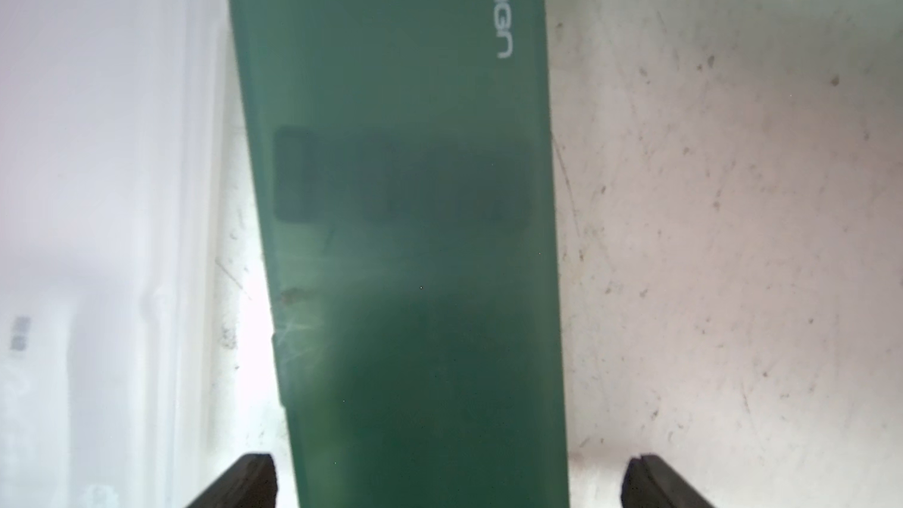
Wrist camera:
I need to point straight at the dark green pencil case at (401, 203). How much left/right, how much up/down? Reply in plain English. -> Move the gripper 0.6 inches to the left and 2.1 inches up.
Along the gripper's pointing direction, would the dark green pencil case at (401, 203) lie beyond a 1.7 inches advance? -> Nope.
